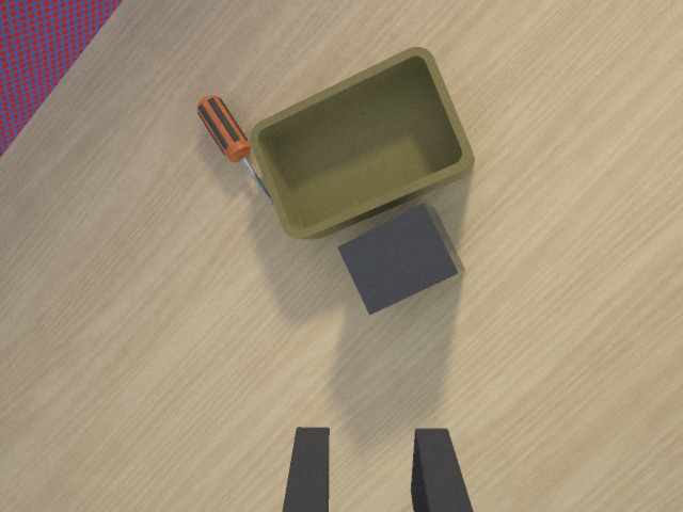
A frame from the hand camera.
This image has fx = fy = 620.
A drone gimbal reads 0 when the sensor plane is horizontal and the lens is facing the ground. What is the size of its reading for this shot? roughly 15°
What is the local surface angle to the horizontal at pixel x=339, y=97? roughly 89°
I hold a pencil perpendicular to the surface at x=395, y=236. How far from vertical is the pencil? roughly 0°
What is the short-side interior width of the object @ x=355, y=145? roughly 8.4 cm
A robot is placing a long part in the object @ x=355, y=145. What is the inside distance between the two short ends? roughly 13.9 cm
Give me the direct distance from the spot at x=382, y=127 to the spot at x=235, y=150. roughly 12.1 cm
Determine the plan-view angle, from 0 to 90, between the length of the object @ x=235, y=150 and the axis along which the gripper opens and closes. roughly 55°
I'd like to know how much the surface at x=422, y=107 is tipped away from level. roughly 0°
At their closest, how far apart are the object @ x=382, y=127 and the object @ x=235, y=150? roughly 0.8 cm
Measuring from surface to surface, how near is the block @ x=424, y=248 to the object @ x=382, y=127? roughly 1.3 cm
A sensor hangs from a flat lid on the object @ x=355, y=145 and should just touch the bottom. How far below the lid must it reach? roughly 3.3 cm
